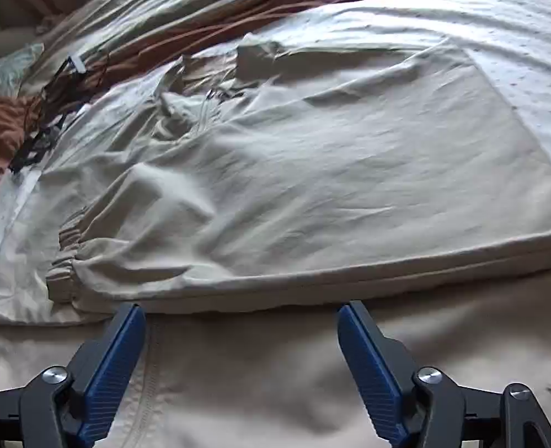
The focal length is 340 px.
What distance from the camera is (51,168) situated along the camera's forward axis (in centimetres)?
49.4

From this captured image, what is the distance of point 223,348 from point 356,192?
0.456 feet

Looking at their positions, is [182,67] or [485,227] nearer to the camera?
[485,227]

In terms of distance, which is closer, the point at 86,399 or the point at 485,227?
the point at 86,399

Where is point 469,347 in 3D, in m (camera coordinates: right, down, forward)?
(0.106, 0.066, 0.153)

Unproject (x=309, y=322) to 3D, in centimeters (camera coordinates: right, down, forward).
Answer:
(2.0, 5.7, 19.2)

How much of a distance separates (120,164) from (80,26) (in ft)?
2.850

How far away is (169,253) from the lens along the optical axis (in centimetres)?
24.3

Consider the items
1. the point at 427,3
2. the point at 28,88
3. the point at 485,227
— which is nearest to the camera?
the point at 485,227

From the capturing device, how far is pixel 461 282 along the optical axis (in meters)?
0.174

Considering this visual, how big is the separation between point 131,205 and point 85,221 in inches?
2.46

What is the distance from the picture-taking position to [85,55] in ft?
2.412

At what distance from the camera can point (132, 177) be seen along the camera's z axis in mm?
319

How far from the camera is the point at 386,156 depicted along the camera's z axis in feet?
0.843

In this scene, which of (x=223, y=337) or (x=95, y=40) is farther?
(x=95, y=40)

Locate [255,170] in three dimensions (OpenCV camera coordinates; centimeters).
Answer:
(-1.6, -4.5, 28.1)

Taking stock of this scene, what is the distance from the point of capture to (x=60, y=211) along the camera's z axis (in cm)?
37.5

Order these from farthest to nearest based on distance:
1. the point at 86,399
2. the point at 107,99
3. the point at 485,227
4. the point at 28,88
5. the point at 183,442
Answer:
the point at 28,88 > the point at 107,99 > the point at 485,227 > the point at 183,442 > the point at 86,399

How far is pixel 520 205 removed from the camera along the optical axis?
0.190 metres

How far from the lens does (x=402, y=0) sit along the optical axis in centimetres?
45.7

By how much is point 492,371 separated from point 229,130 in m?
0.304

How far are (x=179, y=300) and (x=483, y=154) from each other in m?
0.251
